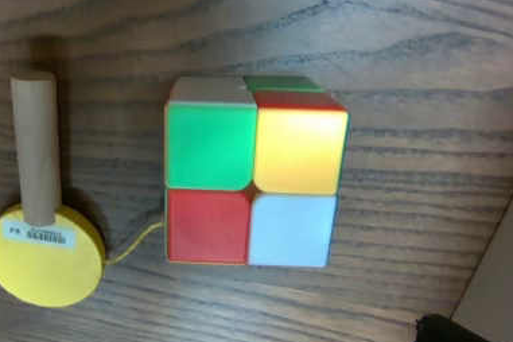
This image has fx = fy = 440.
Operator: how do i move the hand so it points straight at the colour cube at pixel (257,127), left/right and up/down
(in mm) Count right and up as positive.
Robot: [15, 32]
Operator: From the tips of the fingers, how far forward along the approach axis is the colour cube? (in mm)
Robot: 41
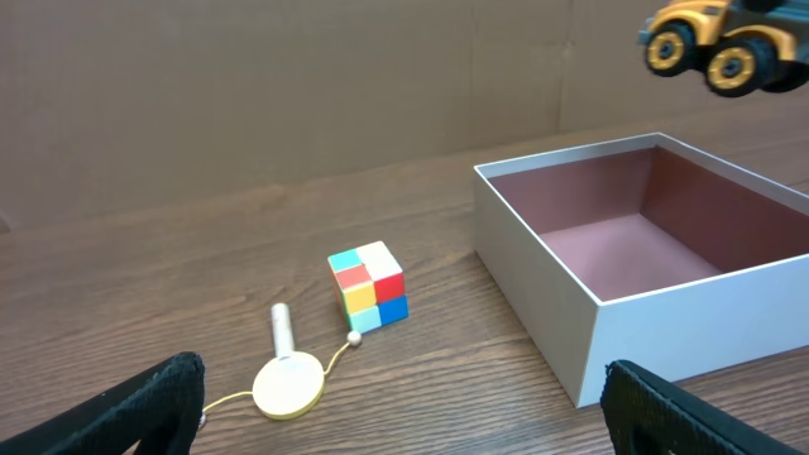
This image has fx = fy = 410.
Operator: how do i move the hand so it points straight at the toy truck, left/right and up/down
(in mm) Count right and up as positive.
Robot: [187, 67]
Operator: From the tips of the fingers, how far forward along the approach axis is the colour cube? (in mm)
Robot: 206
